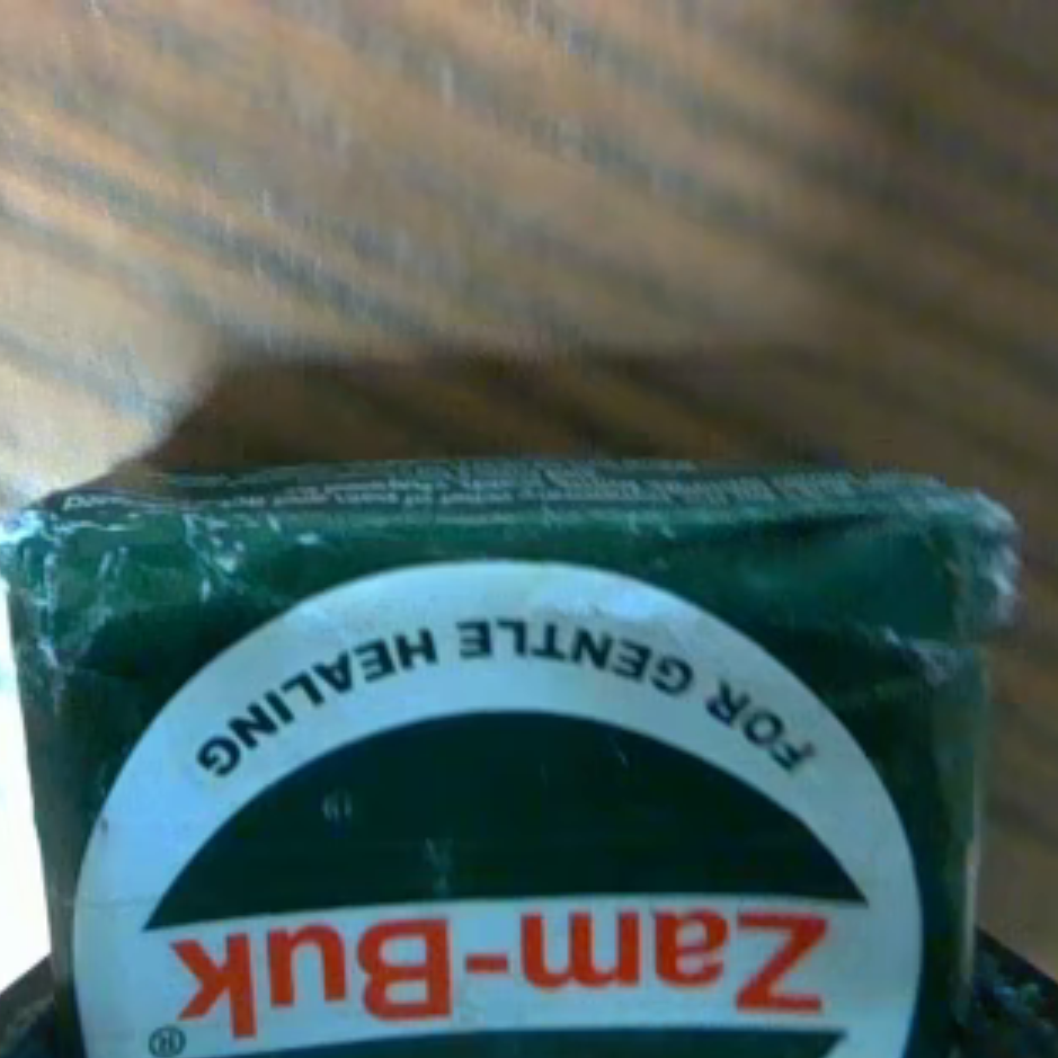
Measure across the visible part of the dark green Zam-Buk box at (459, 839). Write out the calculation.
True span ≈ 5.8 cm
Edges: (42, 839), (975, 839)
Apparent span = 975 − 42 = 933 px
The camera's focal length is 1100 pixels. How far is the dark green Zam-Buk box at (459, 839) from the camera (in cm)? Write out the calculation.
Distance = focal length × true span / apparent span = 1100 × 5.8 / 933 = 6.8 cm
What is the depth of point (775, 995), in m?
0.068
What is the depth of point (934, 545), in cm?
6.5
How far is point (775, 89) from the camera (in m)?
0.087
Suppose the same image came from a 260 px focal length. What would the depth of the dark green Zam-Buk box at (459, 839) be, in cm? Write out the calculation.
Distance = focal length × true span / apparent span = 260 × 5.8 / 933 = 1.6 cm
